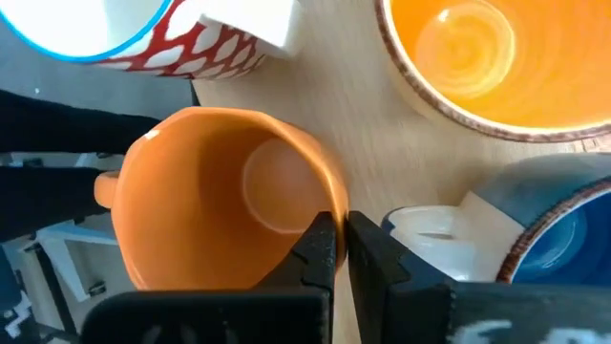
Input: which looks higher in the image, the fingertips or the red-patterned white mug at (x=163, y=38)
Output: The red-patterned white mug at (x=163, y=38) is higher in the image.
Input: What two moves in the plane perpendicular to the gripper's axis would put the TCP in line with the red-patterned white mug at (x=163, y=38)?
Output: Shift 5.9 centimeters to the left and 6.1 centimeters up.
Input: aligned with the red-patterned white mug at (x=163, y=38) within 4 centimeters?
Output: no
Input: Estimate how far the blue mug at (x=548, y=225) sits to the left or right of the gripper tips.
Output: 5.2 centimeters to the right, approximately.
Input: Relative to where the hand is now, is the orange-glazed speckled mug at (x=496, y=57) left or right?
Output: The orange-glazed speckled mug at (x=496, y=57)? right.
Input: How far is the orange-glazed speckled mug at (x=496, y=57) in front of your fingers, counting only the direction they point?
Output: Approx. 7.4 centimeters.
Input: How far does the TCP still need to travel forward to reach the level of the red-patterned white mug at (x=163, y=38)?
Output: Still 1.3 centimeters.
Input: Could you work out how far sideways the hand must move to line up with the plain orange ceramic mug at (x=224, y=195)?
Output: Probably 5.4 centimeters to the left.
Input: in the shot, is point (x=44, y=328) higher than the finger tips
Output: No.
